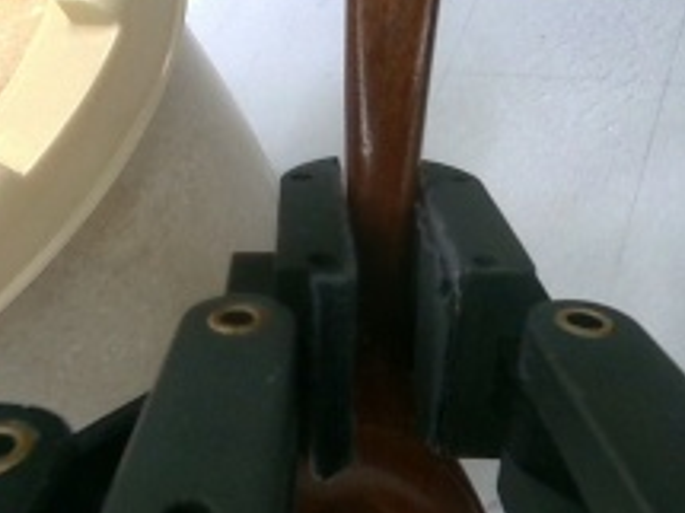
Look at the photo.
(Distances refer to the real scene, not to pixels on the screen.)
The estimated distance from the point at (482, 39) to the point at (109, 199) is 0.21 m.
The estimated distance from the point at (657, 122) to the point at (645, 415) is 0.23 m.
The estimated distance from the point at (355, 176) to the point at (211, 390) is 0.05 m.
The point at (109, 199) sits 0.17 m from the camera.
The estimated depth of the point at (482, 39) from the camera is 0.32 m.
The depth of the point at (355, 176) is 0.10 m.
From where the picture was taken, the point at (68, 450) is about 0.06 m away.
